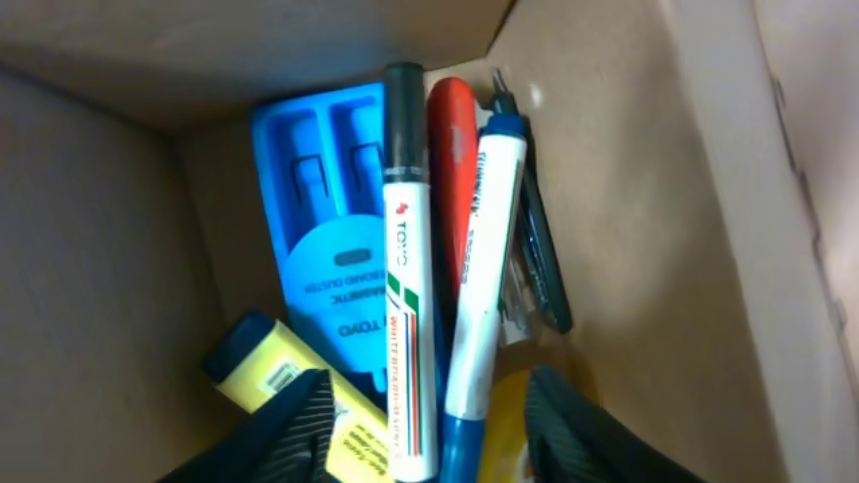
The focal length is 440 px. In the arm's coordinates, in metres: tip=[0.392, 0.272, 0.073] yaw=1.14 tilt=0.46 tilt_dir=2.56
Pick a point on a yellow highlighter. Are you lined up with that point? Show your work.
Yellow highlighter: pixel (261, 356)
Going straight down, the gripper lands at: (416, 358)
Error right in the picture ≈ -0.046 m
Error up in the picture ≈ 0.001 m
Picture right, in the arm's axes = (cos(yaw), sin(yaw)) = (cos(1.14), sin(1.14)) = (0.418, 0.909)
Picture up, in the arm's axes = (-sin(yaw), cos(yaw)) = (-0.909, 0.418)
Move = error right × picture right + error up × picture up = -0.046 × (0.418, 0.909) + 0.001 × (-0.909, 0.418) = (-0.020, -0.041) m
Goal = tip + move = (0.392, 0.272) + (-0.020, -0.041) = (0.372, 0.231) m
Distance to move = √((-0.020)² + (-0.041)²) = 0.046 m
Lined up (within 0.02 m)? 0.046 ≥ 0.02, so no
